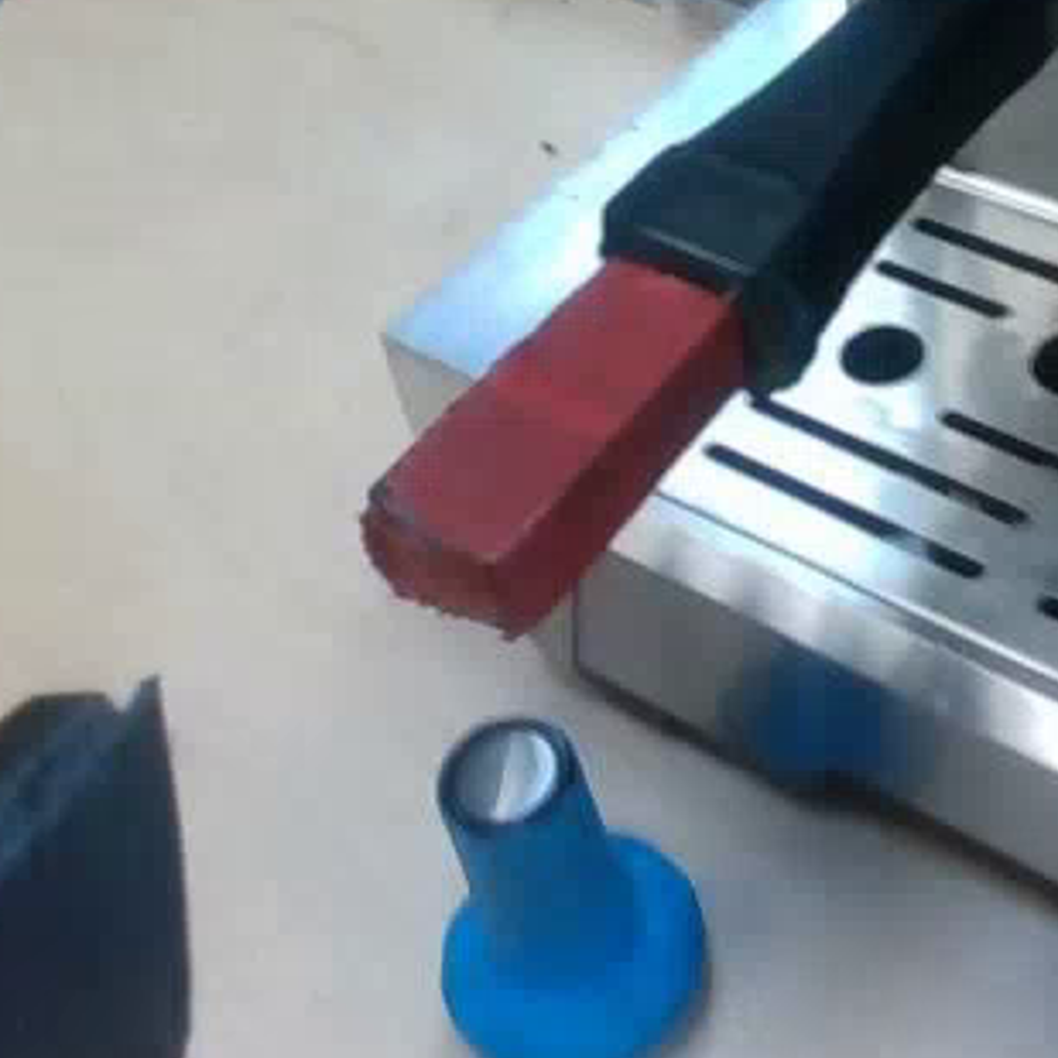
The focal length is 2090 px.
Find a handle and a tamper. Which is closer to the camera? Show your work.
Handle: pixel (895, 107), depth: about 27.4 cm
Tamper: pixel (552, 895), depth: about 36.5 cm
Depths: 27.4 < 36.5
Answer: handle
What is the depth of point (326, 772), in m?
0.450
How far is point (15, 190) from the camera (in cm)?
62.0
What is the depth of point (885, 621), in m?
0.391
